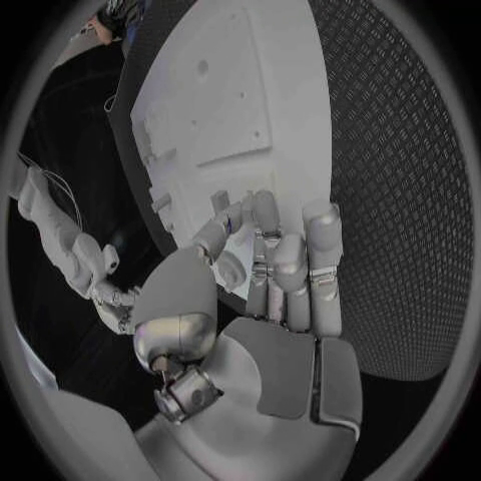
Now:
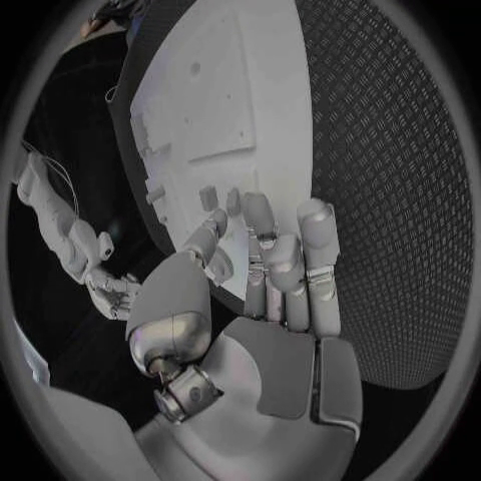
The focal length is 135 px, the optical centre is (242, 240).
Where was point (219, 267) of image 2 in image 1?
[231, 273]
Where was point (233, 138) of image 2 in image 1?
[248, 139]
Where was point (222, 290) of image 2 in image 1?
[234, 295]
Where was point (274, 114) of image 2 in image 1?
[291, 113]
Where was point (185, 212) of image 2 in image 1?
[194, 219]
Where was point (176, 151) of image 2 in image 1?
[183, 156]
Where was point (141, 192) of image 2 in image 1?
[146, 201]
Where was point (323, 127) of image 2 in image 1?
[341, 126]
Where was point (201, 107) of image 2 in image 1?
[211, 108]
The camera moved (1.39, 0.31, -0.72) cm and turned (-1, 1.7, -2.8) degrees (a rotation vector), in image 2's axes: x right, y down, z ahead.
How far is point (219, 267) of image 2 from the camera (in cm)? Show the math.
In image 1: (231, 273)
Lens distortion: too large to triangulate
Depth ~ 23.3 cm
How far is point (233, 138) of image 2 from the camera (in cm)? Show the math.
In image 1: (248, 139)
Lens distortion: too large to triangulate
Depth ~ 11.4 cm
